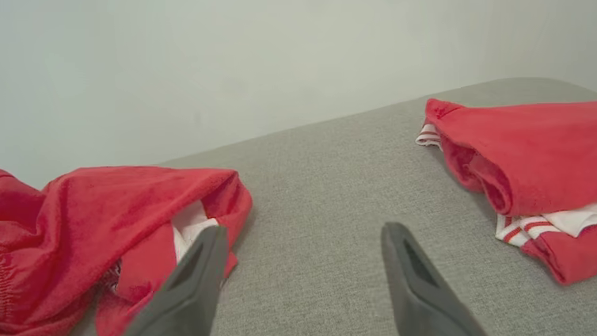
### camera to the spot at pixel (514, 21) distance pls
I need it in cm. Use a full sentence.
The range from the camera to the spot at pixel (514, 21) is 62.0 centimeters.

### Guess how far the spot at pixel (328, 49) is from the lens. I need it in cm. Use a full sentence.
The spot at pixel (328, 49) has a depth from the camera of 62.5 centimeters.

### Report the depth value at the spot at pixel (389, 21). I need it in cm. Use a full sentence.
Measured from the camera, the spot at pixel (389, 21) is 61.3 centimeters away.

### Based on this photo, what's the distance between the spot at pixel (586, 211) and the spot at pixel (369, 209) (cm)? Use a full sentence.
The straight-line distance between the spot at pixel (586, 211) and the spot at pixel (369, 209) is 13.1 centimeters.

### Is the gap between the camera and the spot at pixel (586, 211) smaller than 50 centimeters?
Yes

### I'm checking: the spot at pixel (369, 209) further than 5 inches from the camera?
Yes

